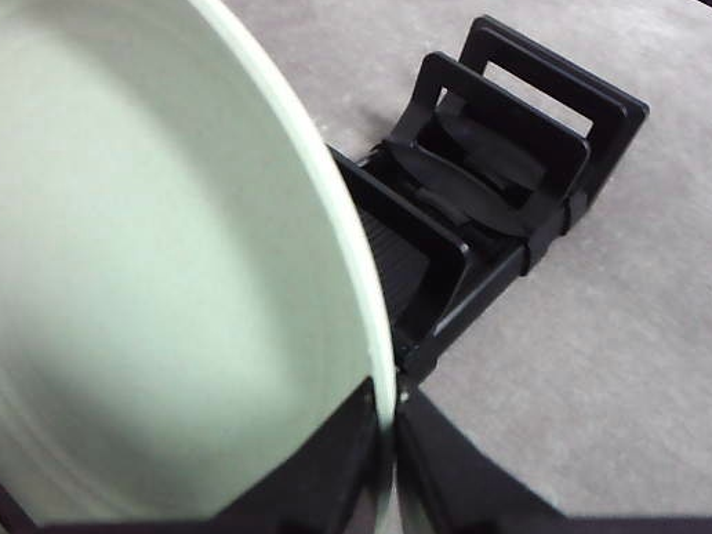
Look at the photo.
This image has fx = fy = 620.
viewer distance to the plate rack located at (486, 217) = 354 millimeters
viewer distance to the green plate located at (141, 257) = 161 millimeters
viewer distance to the point at (367, 31) = 515 millimeters
viewer distance to the point at (513, 260) = 337 millimeters
viewer distance to the point at (60, 133) = 161 millimeters
viewer distance to the point at (57, 351) = 181 millimeters
range to the point at (642, 508) = 270 millimeters
larger camera distance the point at (167, 309) or the point at (614, 428) = The point at (614, 428)
